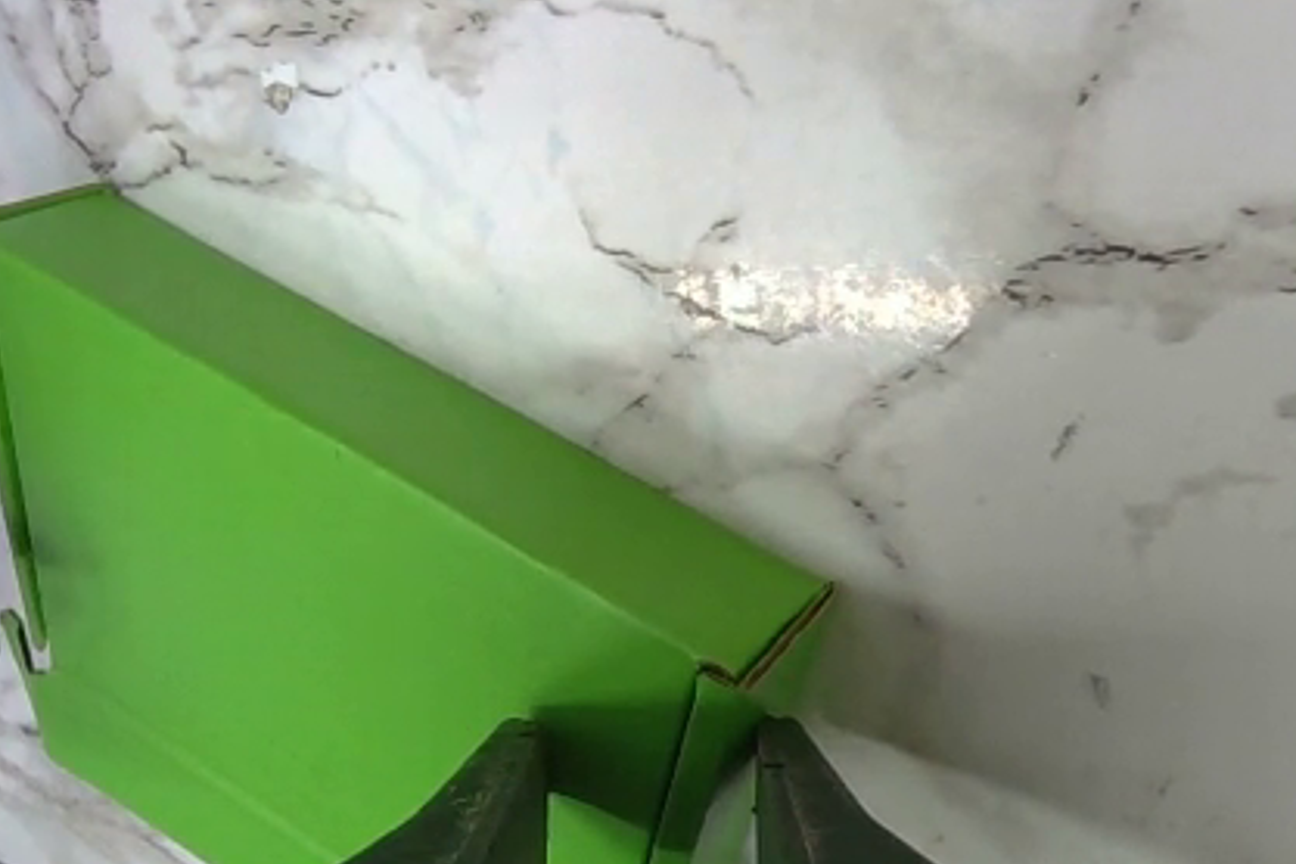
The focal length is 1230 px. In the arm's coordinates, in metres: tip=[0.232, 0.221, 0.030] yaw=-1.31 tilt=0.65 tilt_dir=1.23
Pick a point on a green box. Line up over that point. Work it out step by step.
Green box: pixel (306, 564)
Spot straight below the gripper: (654, 749)
Gap right in the picture ~ -0.049 m
Gap up in the picture ~ 0.016 m
Picture right, in the arm's axes = (cos(yaw), sin(yaw)) = (cos(-1.31), sin(-1.31)) = (0.258, -0.966)
Picture up, in the arm's axes = (-sin(yaw), cos(yaw)) = (0.966, 0.258)
Move = gap right * picture right + gap up * picture up = -0.049 * (0.258, -0.966) + 0.016 * (0.966, 0.258) = (0.003, 0.051) m
Target = tip + move = (0.232, 0.221) + (0.003, 0.051) = (0.235, 0.272) m
Distance to move = sqrt(0.003**2 + 0.051**2) = 0.051 m
Lined up already (within 0.02 m)? 0.051 >= 0.02, so no
